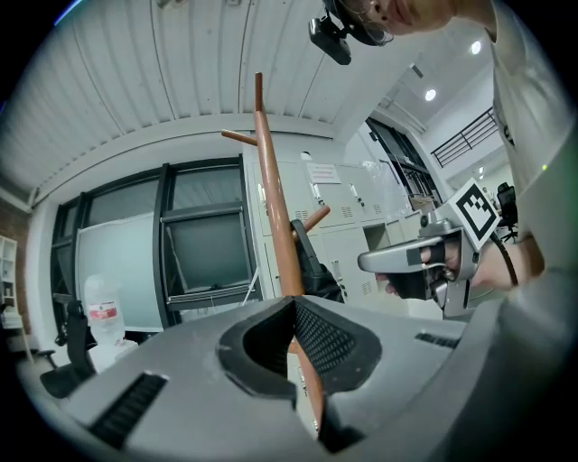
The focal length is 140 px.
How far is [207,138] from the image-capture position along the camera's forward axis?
3.786 feet

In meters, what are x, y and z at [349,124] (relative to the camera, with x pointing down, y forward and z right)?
(-1.334, 1.402, 0.747)

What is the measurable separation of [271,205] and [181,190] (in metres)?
1.774

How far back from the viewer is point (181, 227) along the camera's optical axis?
1177mm

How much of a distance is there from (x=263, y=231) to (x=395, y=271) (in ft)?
1.751

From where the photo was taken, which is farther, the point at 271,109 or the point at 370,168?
the point at 271,109

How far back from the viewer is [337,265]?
25.85 inches

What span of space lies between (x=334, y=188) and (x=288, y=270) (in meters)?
0.737

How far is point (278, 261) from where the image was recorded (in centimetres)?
19.5

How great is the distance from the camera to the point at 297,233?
0.665ft

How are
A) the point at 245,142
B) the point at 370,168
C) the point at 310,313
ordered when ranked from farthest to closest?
the point at 370,168 → the point at 245,142 → the point at 310,313

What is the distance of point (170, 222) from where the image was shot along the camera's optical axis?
1.113m

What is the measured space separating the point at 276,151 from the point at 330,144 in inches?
31.56

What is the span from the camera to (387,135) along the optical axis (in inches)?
133.48

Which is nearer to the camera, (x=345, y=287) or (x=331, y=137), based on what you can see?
(x=345, y=287)

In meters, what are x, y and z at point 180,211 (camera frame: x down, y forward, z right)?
(-0.180, 1.139, -1.097)

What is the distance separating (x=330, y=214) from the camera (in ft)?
2.403
